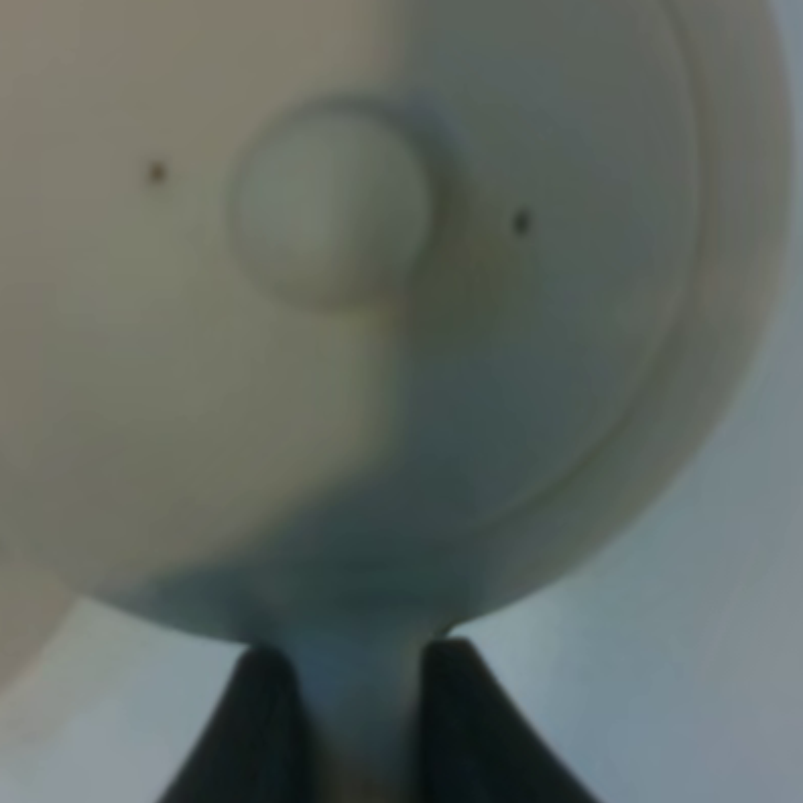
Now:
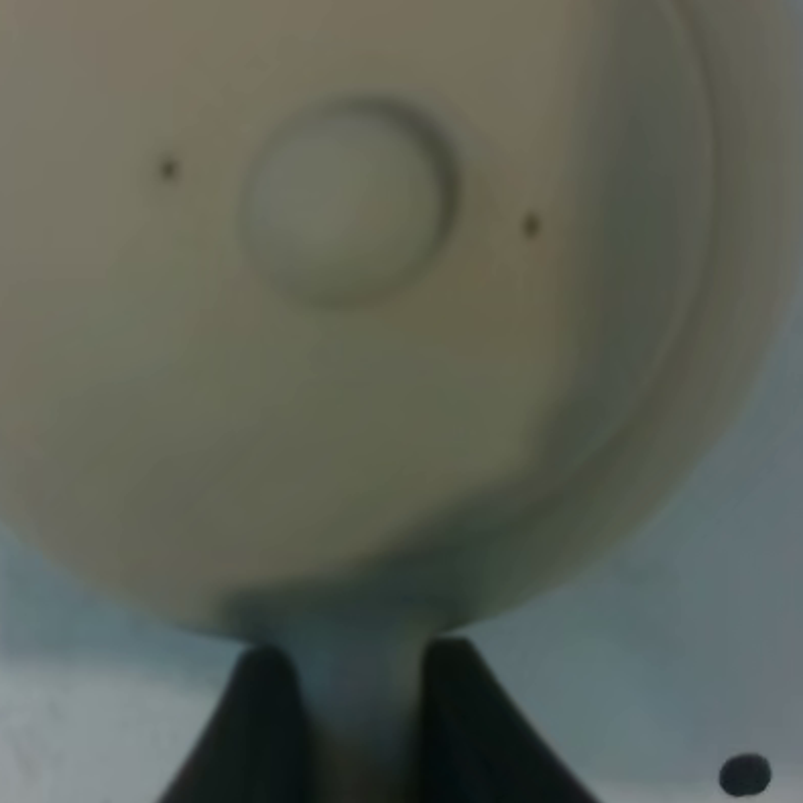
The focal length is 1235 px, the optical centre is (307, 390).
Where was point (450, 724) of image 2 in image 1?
on the gripper
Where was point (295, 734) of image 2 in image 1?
on the gripper
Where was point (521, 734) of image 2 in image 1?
on the gripper
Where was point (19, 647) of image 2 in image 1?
out of view
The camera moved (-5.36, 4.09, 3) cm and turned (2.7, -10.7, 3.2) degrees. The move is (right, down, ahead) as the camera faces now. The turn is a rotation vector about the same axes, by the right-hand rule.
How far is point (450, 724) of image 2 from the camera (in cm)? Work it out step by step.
Match in image 1: it moves with the camera, so can't triangulate
Estimated depth ≈ 9.8 cm
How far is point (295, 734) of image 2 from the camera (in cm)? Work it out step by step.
Match in image 1: it moves with the camera, so can't triangulate
Estimated depth ≈ 10.0 cm
